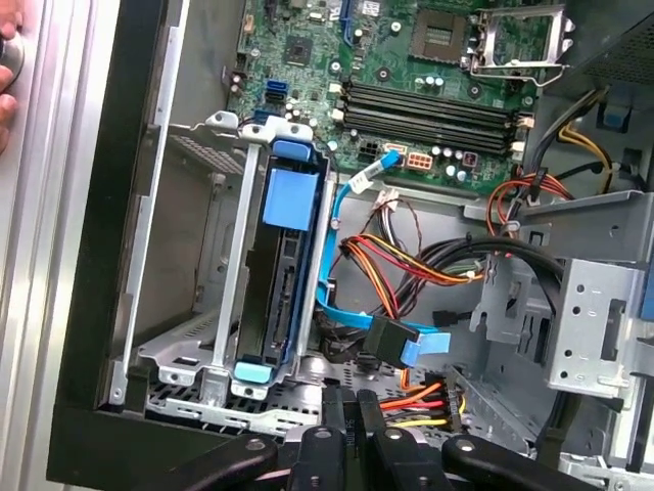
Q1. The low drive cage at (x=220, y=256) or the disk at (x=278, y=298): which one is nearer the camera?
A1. the disk

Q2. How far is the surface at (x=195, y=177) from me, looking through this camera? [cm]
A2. 29.5 cm

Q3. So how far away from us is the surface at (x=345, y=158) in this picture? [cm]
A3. 32.9 cm

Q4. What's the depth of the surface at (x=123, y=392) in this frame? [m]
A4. 0.182 m

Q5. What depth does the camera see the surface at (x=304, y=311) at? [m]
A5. 0.201 m

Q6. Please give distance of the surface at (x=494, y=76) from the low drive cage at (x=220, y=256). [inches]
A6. 10.5 in

